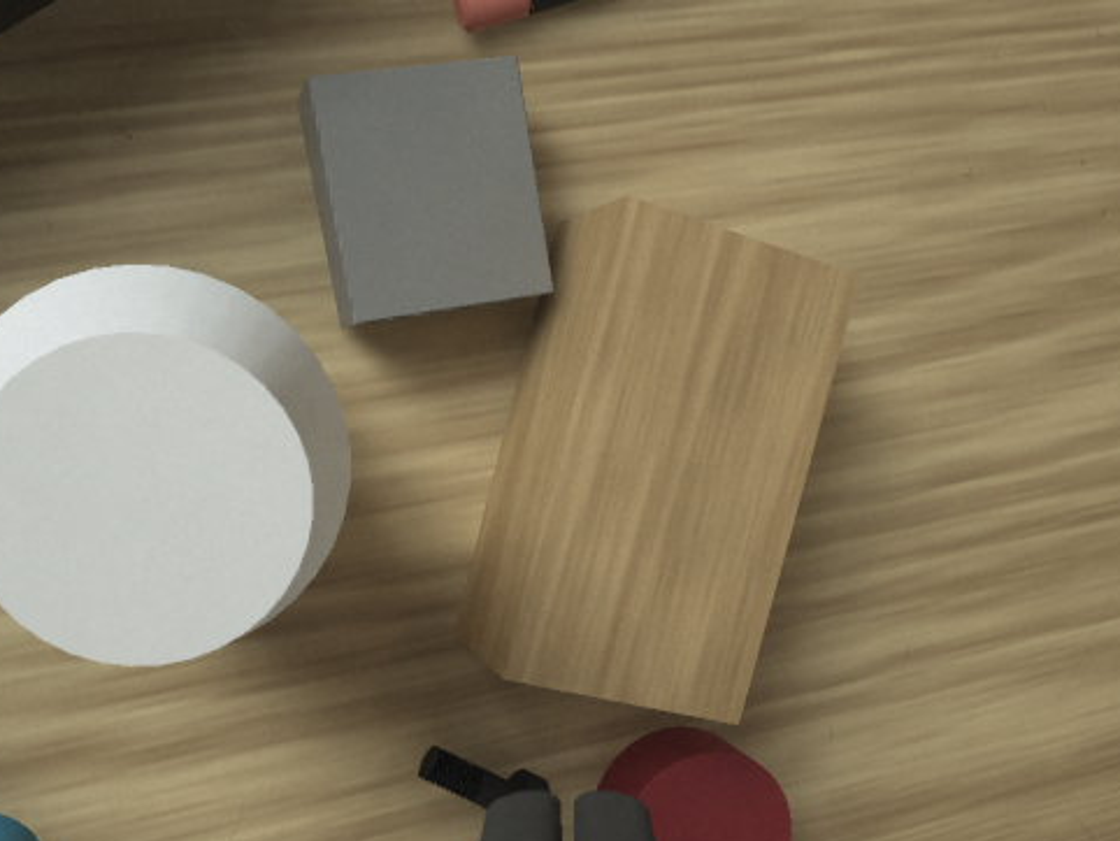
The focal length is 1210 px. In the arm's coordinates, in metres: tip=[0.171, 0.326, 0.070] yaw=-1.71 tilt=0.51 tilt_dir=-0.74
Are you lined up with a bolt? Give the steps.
Bolt: pixel (475, 779)
Where the gripper would land: (340, 556)
Gap right in the picture ≈ 0.026 m
Gap up in the picture ≈ -0.048 m
Picture right, in the arm's axes = (cos(yaw), sin(yaw)) = (cos(-1.71), sin(-1.71)) = (-0.139, -0.990)
Picture up, in the arm's axes = (-sin(yaw), cos(yaw)) = (0.990, -0.139)
Move = gap right * picture right + gap up * picture up = 0.026 * (-0.139, -0.990) + (-0.048) * (0.990, -0.139) = (-0.051, -0.019) m
New position = tip + move = (0.171, 0.326) + (-0.051, -0.019) = (0.120, 0.307) m
Distance to move = sqrt((-0.051)^2 + (-0.019)^2) = 0.054 m
Lined up (within 0.02 m)? 0.054 >= 0.02, so no
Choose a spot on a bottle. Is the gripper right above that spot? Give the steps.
Bottle: pixel (142, 463)
Where the gripper would land: (340, 556)
Gap right in the picture ≈ -0.034 m
Gap up in the picture ≈ 0.032 m
Picture right, in the arm's axes = (cos(yaw), sin(yaw)) = (cos(-1.71), sin(-1.71)) = (-0.139, -0.990)
Picture up, in the arm's axes = (-sin(yaw), cos(yaw)) = (0.990, -0.139)
Move = gap right * picture right + gap up * picture up = -0.034 * (-0.139, -0.990) + 0.032 * (0.990, -0.139) = (0.036, 0.029) m
New position = tip + move = (0.171, 0.326) + (0.036, 0.029) = (0.207, 0.355) m
Distance to move = sqrt(0.036^2 + 0.029^2) = 0.046 m
Lined up (within 0.02 m)? 0.046 >= 0.02, so no
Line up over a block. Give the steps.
Block: pixel (654, 461)
Where the gripper would land: (340, 556)
Gap right in the picture ≈ 0.054 m
Gap up in the picture ≈ 0.023 m
Picture right, in the arm's axes = (cos(yaw), sin(yaw)) = (cos(-1.71), sin(-1.71)) = (-0.139, -0.990)
Picture up, in the arm's axes = (-sin(yaw), cos(yaw)) = (0.990, -0.139)
Move = gap right * picture right + gap up * picture up = 0.054 * (-0.139, -0.990) + 0.023 * (0.990, -0.139) = (0.015, -0.057) m
New position = tip + move = (0.171, 0.326) + (0.015, -0.057) = (0.186, 0.269) m
Distance to move = sqrt(0.015^2 + (-0.057)^2) = 0.059 m
Lined up before moving (within 0.02 m)? 0.059 >= 0.02, so no
